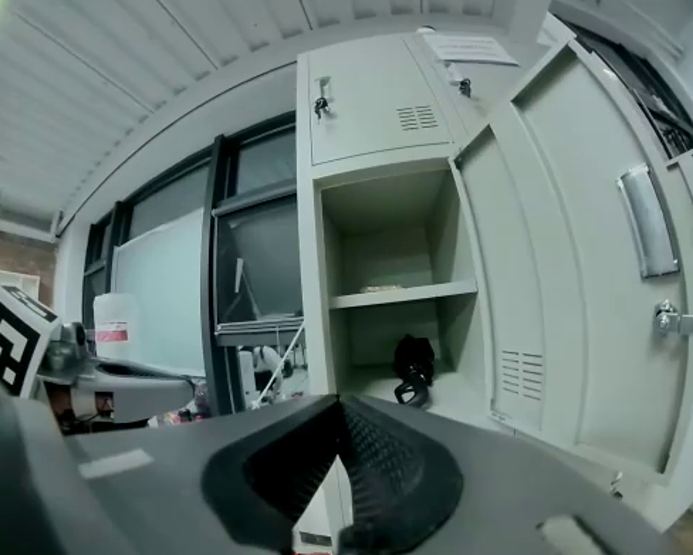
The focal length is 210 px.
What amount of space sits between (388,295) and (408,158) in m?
0.235

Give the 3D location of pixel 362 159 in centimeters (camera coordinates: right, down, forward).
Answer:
(2.9, -20.3, 34.5)

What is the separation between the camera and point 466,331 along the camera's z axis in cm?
39.6

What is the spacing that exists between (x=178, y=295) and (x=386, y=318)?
151.8 centimetres

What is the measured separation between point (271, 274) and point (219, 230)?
0.457 meters

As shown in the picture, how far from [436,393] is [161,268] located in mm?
2038

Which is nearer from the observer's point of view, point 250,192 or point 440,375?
point 440,375

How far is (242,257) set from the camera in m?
1.299

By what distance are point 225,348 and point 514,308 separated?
139.0 centimetres

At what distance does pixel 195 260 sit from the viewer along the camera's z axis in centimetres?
133.5

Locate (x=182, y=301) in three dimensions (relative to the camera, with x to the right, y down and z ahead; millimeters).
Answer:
(-1184, 163, 1308)

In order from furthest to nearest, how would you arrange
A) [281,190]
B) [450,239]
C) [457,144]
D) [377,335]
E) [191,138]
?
[191,138] > [281,190] > [377,335] > [450,239] > [457,144]

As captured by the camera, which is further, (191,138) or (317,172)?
(191,138)

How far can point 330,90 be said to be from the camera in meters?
0.385

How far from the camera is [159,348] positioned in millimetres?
1316

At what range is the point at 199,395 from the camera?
1082 millimetres

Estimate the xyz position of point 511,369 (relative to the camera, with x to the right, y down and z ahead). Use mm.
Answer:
(225, 122, 234)

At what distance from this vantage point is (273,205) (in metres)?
1.228

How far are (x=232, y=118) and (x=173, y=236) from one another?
1.032 meters

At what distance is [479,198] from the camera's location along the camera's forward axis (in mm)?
283

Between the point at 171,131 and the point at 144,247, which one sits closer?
the point at 171,131

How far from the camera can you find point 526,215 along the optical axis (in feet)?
0.665

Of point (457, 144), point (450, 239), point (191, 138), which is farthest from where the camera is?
point (191, 138)
